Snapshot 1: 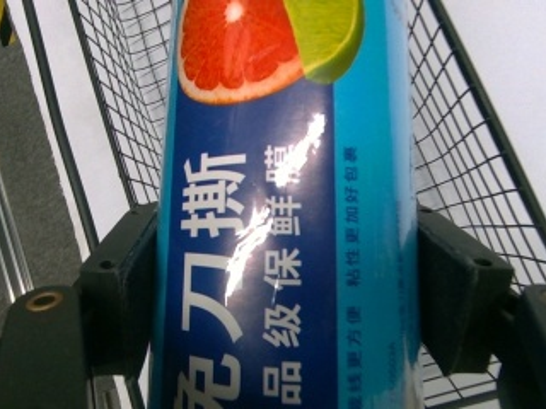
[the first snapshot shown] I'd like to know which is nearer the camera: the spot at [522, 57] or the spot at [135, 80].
The spot at [522, 57]
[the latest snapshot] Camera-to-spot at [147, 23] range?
~253 millimetres
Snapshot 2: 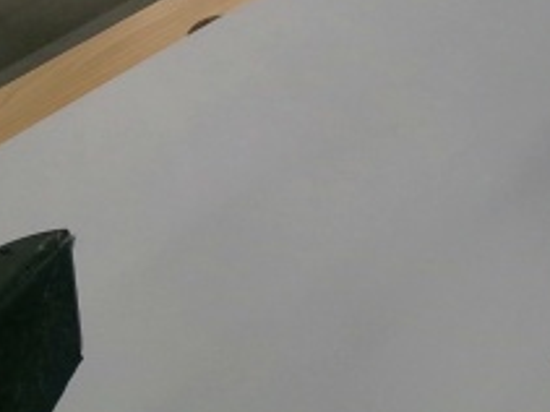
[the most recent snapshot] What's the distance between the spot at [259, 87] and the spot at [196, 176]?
~85 millimetres
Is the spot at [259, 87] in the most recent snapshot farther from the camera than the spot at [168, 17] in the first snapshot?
Yes
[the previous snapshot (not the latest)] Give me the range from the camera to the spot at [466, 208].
~213 millimetres
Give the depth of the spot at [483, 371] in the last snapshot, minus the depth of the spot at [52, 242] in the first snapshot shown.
-718 millimetres
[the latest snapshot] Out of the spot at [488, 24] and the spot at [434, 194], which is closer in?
The spot at [434, 194]
